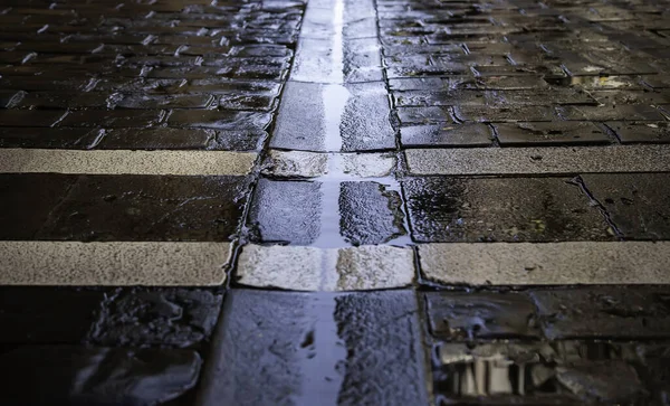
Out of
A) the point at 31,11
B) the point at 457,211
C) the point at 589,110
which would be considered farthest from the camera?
the point at 31,11

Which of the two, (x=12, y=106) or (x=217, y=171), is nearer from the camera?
(x=217, y=171)

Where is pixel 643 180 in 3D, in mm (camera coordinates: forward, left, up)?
(2873, -1326, 96)

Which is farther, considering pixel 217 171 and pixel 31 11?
pixel 31 11

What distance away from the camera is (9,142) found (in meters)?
3.29

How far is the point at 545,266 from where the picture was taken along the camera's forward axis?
2.29m

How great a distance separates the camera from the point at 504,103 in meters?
3.75

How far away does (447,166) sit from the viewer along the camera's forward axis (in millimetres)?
3053

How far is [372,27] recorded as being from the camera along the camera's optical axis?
17.3ft

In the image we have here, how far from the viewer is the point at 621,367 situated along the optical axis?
6.03 feet

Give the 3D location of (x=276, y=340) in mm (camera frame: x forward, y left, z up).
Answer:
(1963, 172, -403)

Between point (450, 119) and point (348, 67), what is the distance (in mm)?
1055

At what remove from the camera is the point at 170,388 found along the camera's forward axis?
1.78 meters

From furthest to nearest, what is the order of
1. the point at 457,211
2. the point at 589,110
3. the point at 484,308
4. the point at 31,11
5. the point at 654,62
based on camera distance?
the point at 31,11 → the point at 654,62 → the point at 589,110 → the point at 457,211 → the point at 484,308

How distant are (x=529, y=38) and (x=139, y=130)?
295 centimetres

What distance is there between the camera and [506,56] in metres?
4.53

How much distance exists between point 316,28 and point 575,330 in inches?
150

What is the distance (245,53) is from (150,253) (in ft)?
8.41

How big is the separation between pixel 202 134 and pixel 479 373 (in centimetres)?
207

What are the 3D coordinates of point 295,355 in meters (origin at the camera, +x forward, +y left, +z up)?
(1.91, 0.11, -0.43)

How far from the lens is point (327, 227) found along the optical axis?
2.58m

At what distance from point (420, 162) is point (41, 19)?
3812mm

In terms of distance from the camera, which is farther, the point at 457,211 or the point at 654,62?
the point at 654,62
